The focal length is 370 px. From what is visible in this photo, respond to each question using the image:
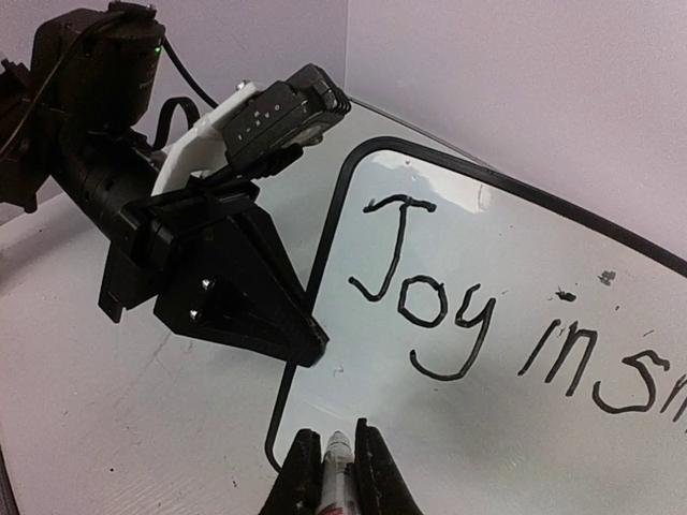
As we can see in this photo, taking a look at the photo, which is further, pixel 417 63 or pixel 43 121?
pixel 417 63

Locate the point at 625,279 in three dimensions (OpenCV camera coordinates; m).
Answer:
(0.107, 0.008, 0.107)

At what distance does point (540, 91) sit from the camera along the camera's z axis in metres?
0.446

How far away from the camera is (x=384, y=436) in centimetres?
16.7

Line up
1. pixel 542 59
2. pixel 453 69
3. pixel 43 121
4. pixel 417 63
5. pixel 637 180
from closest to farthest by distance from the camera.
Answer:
pixel 43 121
pixel 637 180
pixel 542 59
pixel 453 69
pixel 417 63

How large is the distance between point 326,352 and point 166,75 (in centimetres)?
54.3

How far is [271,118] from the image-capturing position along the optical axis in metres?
0.137

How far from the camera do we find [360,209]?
5.97 inches

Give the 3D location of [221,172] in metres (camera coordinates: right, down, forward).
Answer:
(-0.054, -0.041, 0.167)

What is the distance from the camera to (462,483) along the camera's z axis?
0.500 feet

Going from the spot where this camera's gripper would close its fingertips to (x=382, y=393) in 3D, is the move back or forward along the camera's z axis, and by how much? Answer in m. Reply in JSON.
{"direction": "forward", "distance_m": 0.070}

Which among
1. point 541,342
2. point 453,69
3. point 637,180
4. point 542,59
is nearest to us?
point 541,342

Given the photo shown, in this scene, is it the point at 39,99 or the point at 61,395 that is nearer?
the point at 39,99

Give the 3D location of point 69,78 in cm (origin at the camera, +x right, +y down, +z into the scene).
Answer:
(-12.9, -8.7, 13.3)

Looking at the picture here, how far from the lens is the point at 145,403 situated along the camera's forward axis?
0.261 metres

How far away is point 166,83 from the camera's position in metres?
0.512

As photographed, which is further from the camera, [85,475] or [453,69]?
[453,69]

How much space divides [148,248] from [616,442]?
220 millimetres

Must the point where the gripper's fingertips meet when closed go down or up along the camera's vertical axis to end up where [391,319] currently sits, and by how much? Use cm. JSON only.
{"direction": "up", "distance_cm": 2.5}

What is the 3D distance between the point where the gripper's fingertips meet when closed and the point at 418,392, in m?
0.070

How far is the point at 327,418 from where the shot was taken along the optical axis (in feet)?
0.594

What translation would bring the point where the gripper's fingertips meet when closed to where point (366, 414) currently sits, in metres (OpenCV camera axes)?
(0.013, 0.025, 0.076)

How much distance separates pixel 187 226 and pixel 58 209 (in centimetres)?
45.9

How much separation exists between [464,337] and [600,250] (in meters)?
0.064

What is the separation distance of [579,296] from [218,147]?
0.545 ft

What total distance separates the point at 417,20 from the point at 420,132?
0.208m

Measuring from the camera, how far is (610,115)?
14.93 inches
